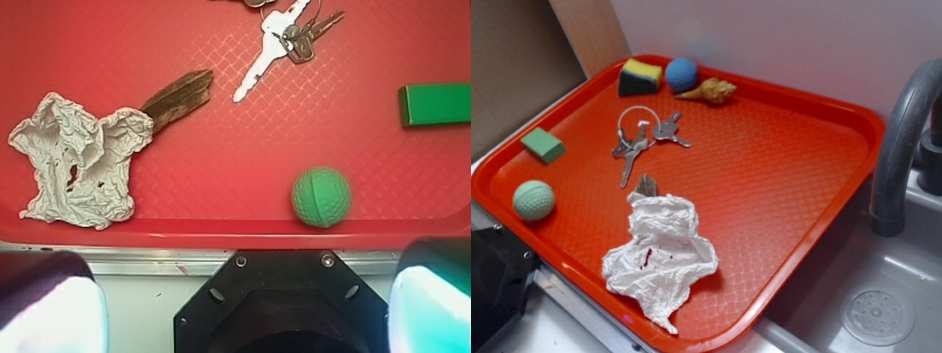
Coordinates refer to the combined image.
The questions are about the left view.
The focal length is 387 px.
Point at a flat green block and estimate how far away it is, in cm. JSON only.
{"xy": [444, 102], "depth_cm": 27.5}
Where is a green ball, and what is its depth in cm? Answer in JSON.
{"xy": [323, 198], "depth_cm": 25.7}
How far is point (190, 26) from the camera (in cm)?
29.6
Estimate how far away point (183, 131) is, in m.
0.29
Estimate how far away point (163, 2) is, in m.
0.30
